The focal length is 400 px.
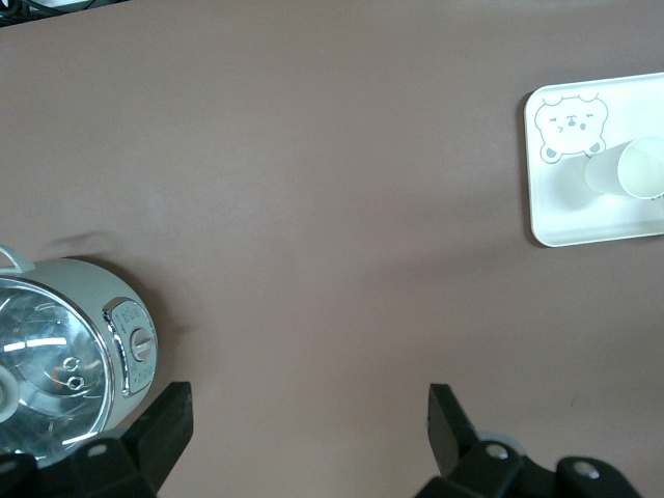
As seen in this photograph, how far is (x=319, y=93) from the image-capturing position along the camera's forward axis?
54.8 cm

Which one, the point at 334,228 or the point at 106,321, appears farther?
the point at 334,228

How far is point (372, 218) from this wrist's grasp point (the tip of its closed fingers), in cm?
42.4

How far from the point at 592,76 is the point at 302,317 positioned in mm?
528

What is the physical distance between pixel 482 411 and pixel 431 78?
1.604 feet

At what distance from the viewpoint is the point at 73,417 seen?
495mm

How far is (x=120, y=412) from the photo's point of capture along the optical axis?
19.30 inches

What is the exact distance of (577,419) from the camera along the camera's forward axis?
23.82 inches

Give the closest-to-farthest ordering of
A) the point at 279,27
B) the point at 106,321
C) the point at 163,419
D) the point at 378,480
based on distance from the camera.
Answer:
the point at 163,419 < the point at 106,321 < the point at 279,27 < the point at 378,480

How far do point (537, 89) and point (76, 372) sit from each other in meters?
0.706

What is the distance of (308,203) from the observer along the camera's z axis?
565 millimetres

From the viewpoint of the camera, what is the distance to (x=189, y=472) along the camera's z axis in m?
0.607

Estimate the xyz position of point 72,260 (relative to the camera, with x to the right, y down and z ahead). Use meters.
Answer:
(-0.354, 0.010, 0.536)

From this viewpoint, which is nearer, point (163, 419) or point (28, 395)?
point (163, 419)

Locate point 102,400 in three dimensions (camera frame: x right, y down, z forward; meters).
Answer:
(-0.283, 0.179, 0.483)

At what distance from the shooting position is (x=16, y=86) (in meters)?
0.541

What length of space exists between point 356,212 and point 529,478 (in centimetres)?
48.0

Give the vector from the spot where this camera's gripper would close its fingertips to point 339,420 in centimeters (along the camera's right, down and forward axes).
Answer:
(1.7, 18.8, 43.6)

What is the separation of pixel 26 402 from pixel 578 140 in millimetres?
789

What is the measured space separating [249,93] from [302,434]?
0.497 meters

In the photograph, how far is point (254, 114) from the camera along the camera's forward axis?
0.550 m

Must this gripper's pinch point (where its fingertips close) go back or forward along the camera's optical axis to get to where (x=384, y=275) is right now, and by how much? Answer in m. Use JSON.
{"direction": "forward", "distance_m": 0.413}

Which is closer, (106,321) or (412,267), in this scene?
(106,321)

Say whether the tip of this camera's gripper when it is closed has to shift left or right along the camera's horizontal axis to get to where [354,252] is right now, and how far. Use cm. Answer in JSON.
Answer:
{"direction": "right", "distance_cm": 3.7}

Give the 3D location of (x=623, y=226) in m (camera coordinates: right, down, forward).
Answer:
(0.413, -0.039, 0.572)

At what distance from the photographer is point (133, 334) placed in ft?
1.622

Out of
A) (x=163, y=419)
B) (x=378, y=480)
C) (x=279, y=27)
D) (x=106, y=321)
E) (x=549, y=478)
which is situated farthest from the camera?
(x=378, y=480)
